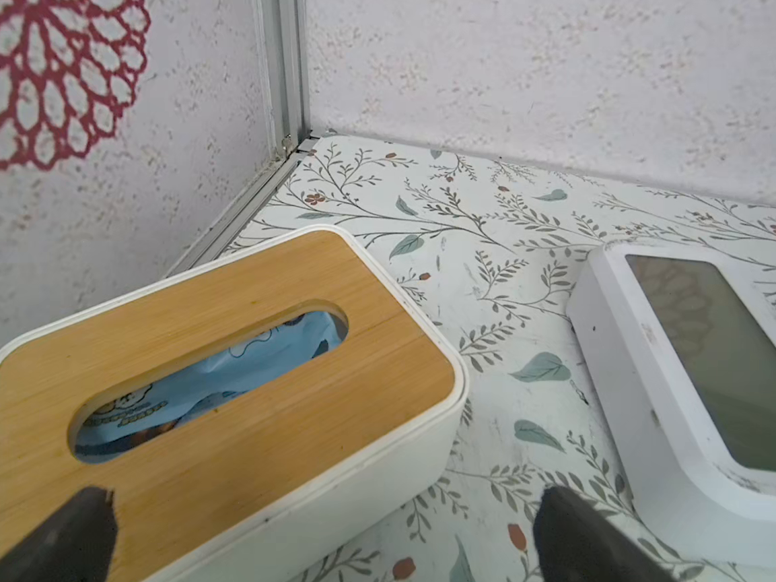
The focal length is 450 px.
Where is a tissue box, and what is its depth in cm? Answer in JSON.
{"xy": [252, 488], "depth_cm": 15.0}
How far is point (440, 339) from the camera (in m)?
0.19
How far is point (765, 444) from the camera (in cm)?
16.4
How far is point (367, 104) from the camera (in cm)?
48.9
